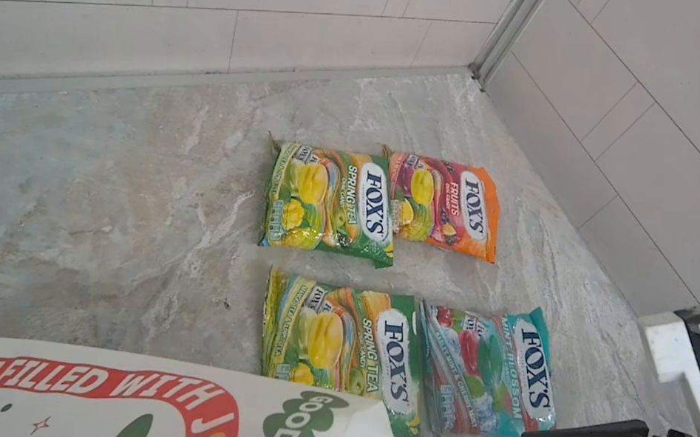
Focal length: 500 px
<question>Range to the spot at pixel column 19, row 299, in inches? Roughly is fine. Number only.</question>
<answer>17</answer>
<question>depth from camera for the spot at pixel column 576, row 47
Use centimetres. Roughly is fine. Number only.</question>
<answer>73</answer>
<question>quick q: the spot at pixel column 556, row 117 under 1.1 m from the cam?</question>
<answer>Yes</answer>
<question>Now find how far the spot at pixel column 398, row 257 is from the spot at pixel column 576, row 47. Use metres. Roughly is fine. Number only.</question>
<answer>0.44</answer>
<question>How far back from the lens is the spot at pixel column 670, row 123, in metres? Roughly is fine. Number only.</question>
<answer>0.64</answer>
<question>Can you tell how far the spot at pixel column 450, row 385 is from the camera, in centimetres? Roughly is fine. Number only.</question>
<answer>51</answer>
